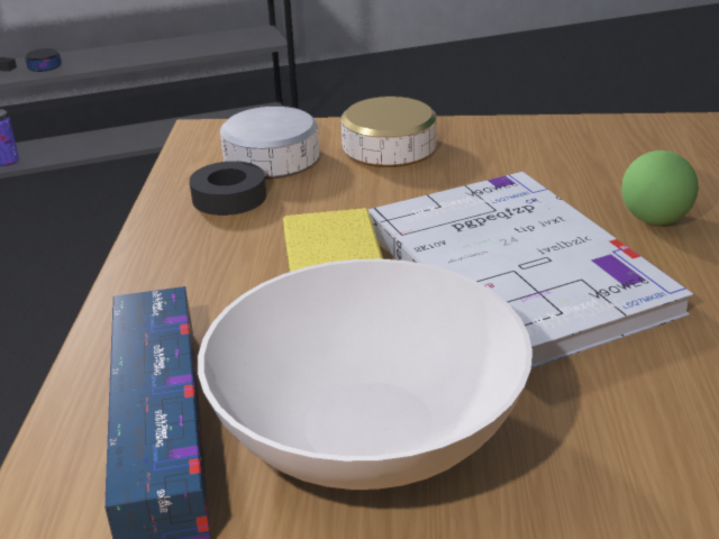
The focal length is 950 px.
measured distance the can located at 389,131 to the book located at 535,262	8.4in
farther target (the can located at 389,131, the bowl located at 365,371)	The can
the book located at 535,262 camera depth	25.9in
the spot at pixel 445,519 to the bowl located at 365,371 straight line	4.8in
